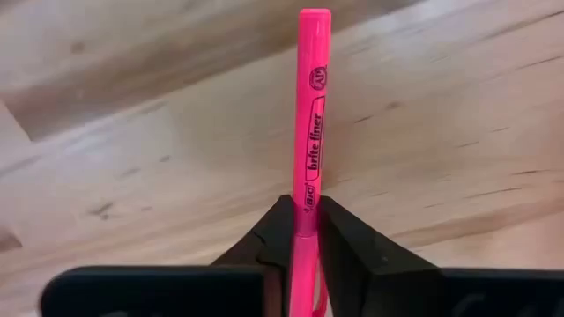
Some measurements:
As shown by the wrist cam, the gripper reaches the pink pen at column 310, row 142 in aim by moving up.
